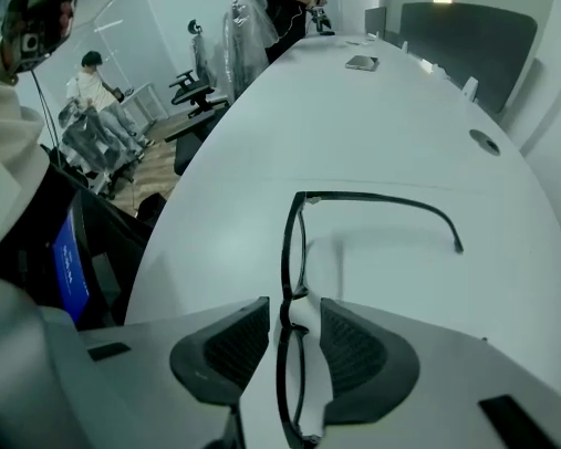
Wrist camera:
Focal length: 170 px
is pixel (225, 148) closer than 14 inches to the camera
Yes

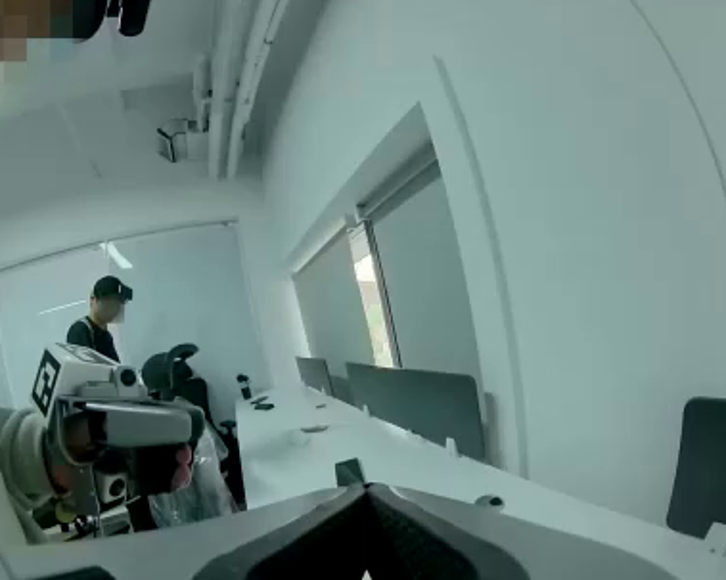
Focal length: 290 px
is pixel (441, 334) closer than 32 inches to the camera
No

